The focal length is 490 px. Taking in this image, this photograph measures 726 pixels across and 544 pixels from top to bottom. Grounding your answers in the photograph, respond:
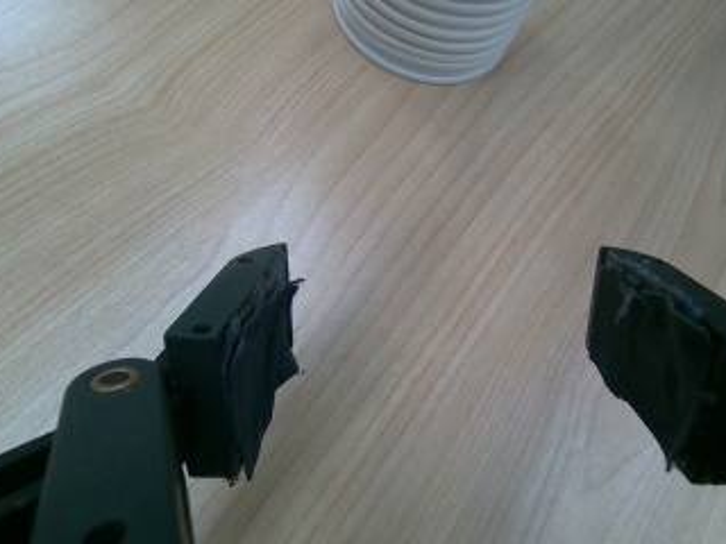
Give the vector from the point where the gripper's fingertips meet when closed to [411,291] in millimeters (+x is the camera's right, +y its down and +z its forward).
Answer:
(-1, -2, 38)

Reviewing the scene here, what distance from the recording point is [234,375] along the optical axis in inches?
2.86

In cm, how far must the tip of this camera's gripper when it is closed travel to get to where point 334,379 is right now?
4.1

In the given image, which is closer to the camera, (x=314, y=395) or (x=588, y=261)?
(x=314, y=395)

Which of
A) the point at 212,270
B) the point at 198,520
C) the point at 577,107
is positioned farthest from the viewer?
the point at 577,107

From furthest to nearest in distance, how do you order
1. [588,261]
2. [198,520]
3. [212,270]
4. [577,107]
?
1. [577,107]
2. [588,261]
3. [212,270]
4. [198,520]

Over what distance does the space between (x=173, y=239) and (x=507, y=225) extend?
105mm

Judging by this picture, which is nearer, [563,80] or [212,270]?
[212,270]

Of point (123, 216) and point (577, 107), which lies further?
point (577, 107)

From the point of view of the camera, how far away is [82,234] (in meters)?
0.142

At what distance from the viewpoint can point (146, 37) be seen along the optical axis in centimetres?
16.8

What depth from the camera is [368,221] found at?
15.7 centimetres

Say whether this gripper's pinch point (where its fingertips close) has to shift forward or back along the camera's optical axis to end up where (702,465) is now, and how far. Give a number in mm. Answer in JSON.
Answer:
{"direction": "back", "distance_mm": 40}

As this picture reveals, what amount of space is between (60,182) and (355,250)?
0.284 feet

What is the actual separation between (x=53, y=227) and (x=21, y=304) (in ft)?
0.074

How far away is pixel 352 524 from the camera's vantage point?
12.6 centimetres

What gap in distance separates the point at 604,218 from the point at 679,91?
3.19 inches

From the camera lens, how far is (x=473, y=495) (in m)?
0.133

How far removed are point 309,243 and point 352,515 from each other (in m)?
0.077

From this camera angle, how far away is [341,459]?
131 millimetres

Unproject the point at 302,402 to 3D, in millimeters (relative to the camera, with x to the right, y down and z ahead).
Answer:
(-16, 35, 135)

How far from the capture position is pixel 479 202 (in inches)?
6.53

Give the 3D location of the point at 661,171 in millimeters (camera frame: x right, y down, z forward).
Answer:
(117, -39, 185)

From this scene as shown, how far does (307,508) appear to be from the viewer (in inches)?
4.94

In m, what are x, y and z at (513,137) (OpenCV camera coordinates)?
(0.056, -0.050, 0.178)

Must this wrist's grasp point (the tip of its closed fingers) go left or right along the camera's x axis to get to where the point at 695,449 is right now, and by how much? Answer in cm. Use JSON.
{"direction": "right", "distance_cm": 3.4}

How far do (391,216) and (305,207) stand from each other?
2.7 centimetres
